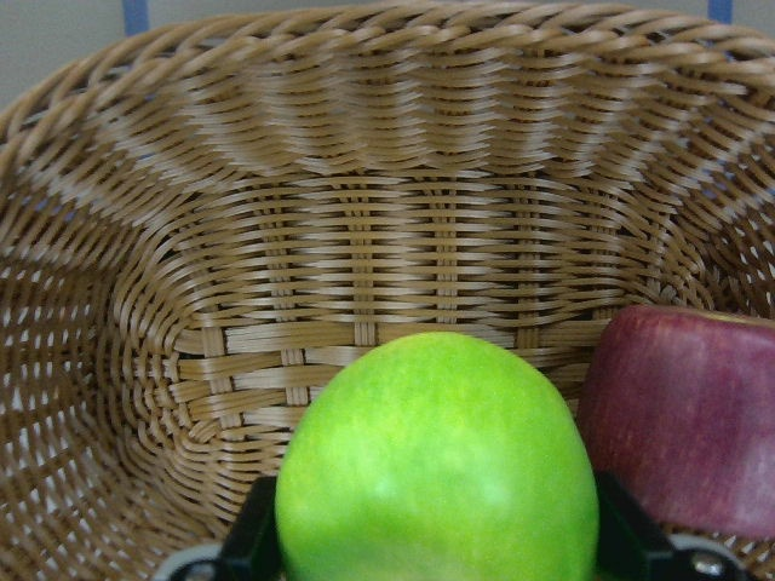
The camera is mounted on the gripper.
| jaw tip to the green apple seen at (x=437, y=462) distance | 1.3 inches |
